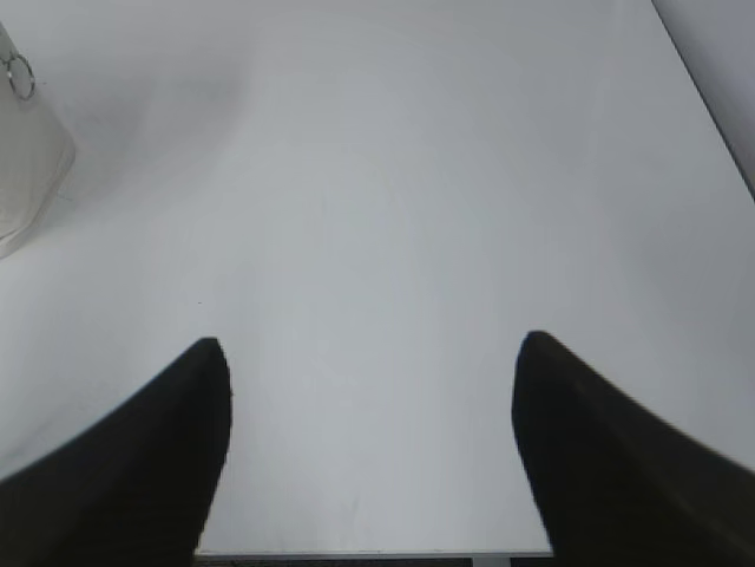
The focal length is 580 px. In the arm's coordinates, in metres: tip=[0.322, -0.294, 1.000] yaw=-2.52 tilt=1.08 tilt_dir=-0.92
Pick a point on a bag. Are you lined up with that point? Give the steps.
Bag: pixel (38, 152)
Spot straight below the gripper: (393, 564)
Gap right in the picture ~ -0.212 m
Gap up in the picture ~ 0.227 m
Picture right, in the arm's axes = (cos(yaw), sin(yaw)) = (cos(-2.52), sin(-2.52)) = (-0.813, -0.582)
Picture up, in the arm's axes = (-sin(yaw), cos(yaw)) = (0.582, -0.813)
Move = gap right * picture right + gap up * picture up = -0.212 * (-0.813, -0.582) + 0.227 * (0.582, -0.813) = (0.304, -0.061) m
Target = tip + move = (0.322, -0.294) + (0.304, -0.061) = (0.626, -0.355) m
Length of the move = sqrt(0.304**2 + (-0.061)**2) = 0.310 m
Lined up (within 0.02 m)? 0.310 >= 0.02, so no
